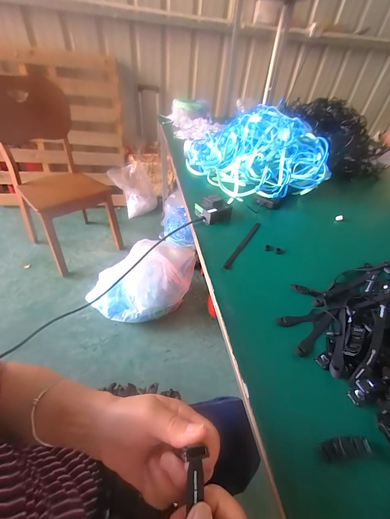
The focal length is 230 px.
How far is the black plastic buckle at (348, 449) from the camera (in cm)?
26.8
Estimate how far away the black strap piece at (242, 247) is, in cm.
54.9
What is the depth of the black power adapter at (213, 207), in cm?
61.8
